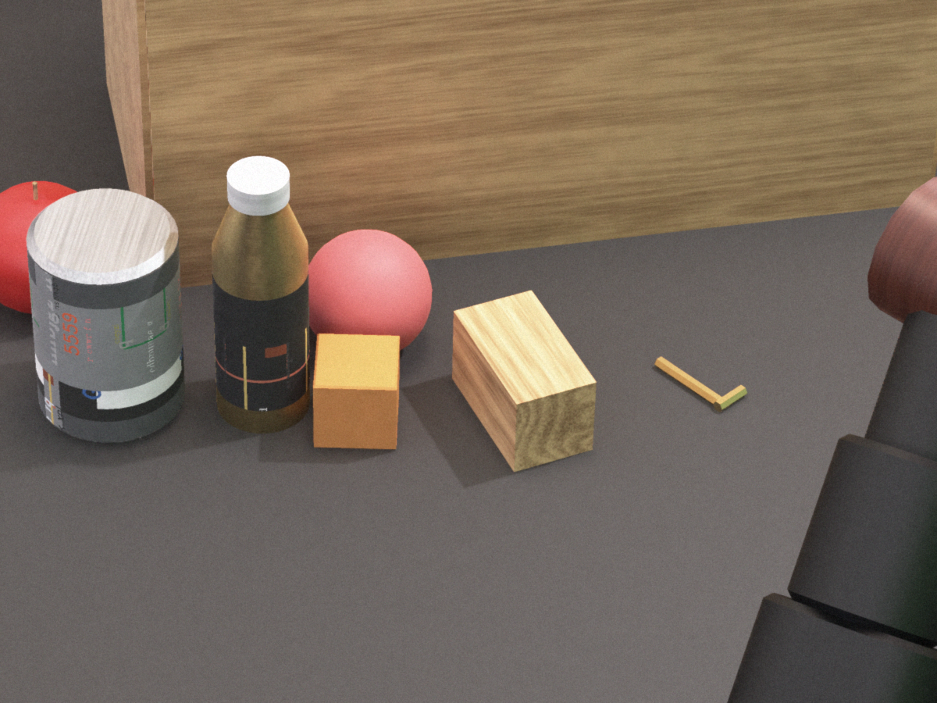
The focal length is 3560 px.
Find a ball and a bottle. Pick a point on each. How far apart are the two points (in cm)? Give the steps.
Ball: at (368, 287), depth ≈ 178.9 cm
Bottle: at (261, 302), depth ≈ 173.4 cm
Offset across the image ≈ 5.2 cm
Depth offset = 178.9 − 173.4 = 5.5 cm
Distance = √(offset across the image² + depth offset²) = √(5.2² + 5.5²) = 7.6 cm
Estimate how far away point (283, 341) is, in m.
1.755
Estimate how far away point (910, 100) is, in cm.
189.5
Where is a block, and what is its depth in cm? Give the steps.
Position in the image: (523, 380)
Edges: (474, 306), (573, 454)
Size in the image = √((573 − 474)² + (454 − 306)²) = 178 px
Physical size ≈ 9.1 cm
Depth = focal length × physical size / size in the image = 3560 × 9.1 / 178 = 182.0 cm
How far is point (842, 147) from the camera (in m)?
1.906
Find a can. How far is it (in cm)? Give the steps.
Position in the image: (107, 315)
Edges: (100, 189), (112, 442)
Size in the image = √((112 − 100)² + (442 − 189)²) = 253 px
Physical size ≈ 12.6 cm
Depth = focal length × physical size / size in the image = 3560 × 12.6 / 253 = 177.3 cm
